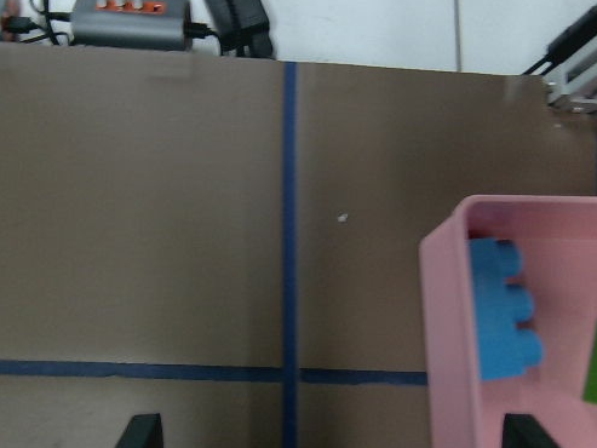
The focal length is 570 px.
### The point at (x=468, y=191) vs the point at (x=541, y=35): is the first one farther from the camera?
nope

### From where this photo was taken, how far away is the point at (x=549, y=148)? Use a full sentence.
From where the picture was taken, the point at (x=549, y=148) is about 17.2in away.

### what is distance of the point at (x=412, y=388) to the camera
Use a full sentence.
From the lens, the point at (x=412, y=388) is about 16.2in away.

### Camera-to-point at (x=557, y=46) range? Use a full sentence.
From the lens, the point at (x=557, y=46) is about 16.6in away.

